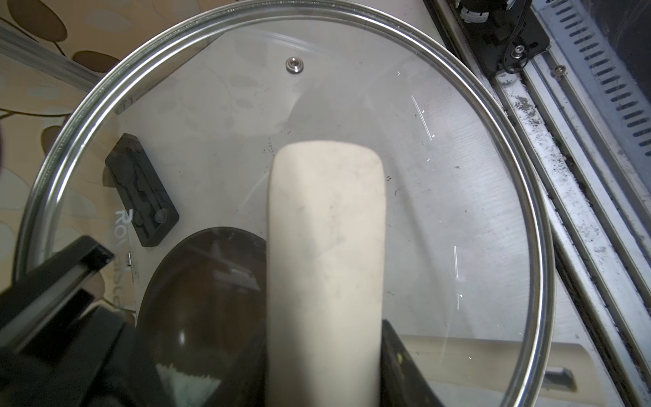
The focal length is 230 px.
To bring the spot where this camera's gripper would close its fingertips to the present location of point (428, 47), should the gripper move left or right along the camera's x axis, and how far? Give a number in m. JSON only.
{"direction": "right", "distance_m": 0.067}

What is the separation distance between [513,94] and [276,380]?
38.8cm

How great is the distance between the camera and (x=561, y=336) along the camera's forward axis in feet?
0.821

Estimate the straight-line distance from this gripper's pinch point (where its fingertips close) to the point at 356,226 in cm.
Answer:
4.9

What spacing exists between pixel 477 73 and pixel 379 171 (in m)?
0.337

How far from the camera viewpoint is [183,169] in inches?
17.69

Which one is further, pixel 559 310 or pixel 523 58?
pixel 523 58

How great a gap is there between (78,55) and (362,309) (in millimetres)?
803

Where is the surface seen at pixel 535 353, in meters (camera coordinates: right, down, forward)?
(0.110, 0.074, 0.118)

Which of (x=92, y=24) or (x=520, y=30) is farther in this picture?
(x=92, y=24)

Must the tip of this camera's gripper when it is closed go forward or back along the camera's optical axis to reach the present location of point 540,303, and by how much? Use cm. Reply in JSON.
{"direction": "forward", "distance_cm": 2.6}

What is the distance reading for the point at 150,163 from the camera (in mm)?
483

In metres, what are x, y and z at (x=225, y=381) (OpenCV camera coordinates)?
(-0.028, 0.047, 0.063)

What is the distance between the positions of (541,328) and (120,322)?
0.629ft

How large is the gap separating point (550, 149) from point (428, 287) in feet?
0.707

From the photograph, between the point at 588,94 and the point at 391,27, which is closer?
the point at 391,27

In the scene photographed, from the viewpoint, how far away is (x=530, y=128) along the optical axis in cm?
28.3

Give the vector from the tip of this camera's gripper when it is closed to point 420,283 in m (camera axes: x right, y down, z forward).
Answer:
(0.128, 0.052, 0.209)

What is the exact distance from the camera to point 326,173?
74mm

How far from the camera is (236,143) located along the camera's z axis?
16.31 inches

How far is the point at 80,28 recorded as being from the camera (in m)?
0.475

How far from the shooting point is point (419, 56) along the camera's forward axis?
0.155 metres

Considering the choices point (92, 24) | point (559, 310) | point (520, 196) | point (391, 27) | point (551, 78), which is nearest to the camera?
point (520, 196)

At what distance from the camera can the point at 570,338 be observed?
24.8cm

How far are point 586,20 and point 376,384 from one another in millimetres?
444

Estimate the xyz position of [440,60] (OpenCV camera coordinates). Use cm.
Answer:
(7.5, -8.6, 14.7)

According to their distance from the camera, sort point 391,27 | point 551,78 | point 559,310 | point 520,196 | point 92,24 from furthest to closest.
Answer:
1. point 92,24
2. point 551,78
3. point 559,310
4. point 391,27
5. point 520,196
